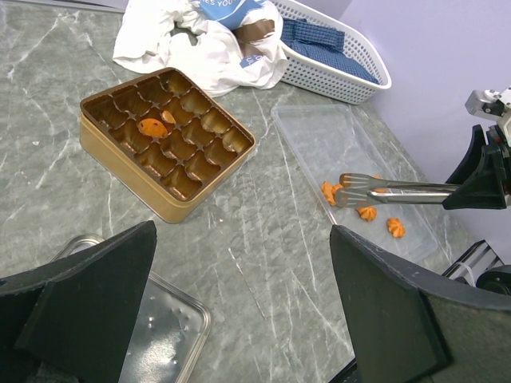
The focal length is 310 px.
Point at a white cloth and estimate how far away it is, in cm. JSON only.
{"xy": [146, 49], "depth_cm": 52.6}
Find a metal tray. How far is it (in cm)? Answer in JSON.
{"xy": [172, 325], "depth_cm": 35.4}
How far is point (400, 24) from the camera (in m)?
0.781
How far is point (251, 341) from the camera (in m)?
0.384
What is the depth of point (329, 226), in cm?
54.2
